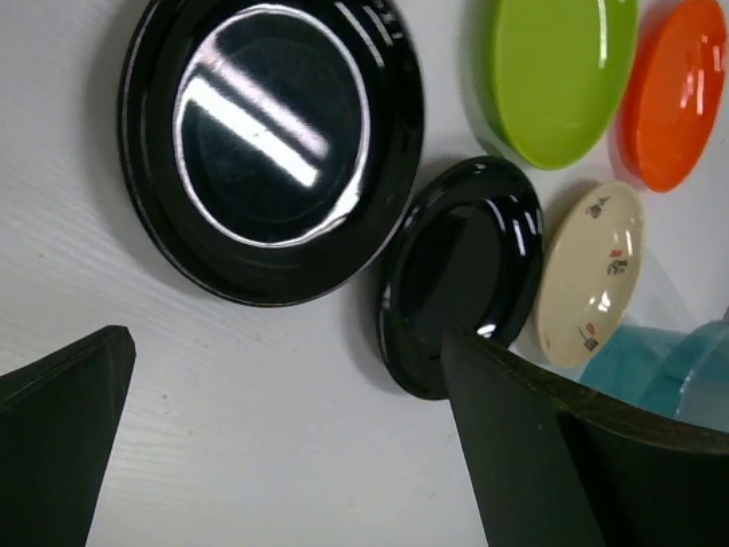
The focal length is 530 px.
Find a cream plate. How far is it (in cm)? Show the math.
Position in the image: (597, 250)
Endpoints: (564, 366), (617, 182)
Apparent size = sqrt((617 - 564)^2 + (366 - 182)^2) = 191 px
True size: about 15.0 cm
Depth = focal length * true size / apparent size = 530 * 15.0 / 191 = 41.6 cm
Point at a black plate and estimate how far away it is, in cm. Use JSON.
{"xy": [272, 87], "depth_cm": 22.3}
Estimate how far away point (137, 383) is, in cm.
22.4
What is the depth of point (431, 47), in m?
0.27
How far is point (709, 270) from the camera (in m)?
0.61
